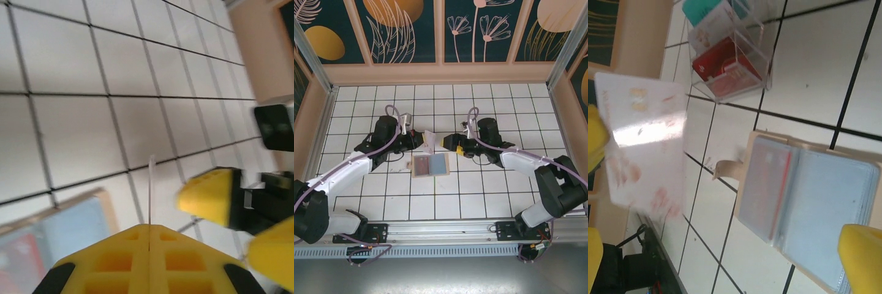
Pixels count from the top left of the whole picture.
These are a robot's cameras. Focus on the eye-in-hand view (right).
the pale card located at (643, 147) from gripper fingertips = 0.07 meters.
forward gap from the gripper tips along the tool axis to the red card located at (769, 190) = 0.12 meters.
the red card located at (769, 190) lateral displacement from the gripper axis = Right: 0.05 meters.
